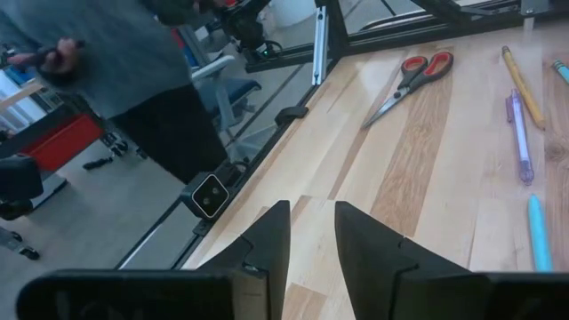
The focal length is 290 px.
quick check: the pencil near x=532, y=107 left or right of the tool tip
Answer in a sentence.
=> Relative to the gripper, the pencil near x=532, y=107 is on the right.
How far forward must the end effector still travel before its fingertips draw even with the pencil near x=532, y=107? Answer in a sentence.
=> Along the tool axis, the pencil near x=532, y=107 sits beyond the tool tip by 8.3 inches.
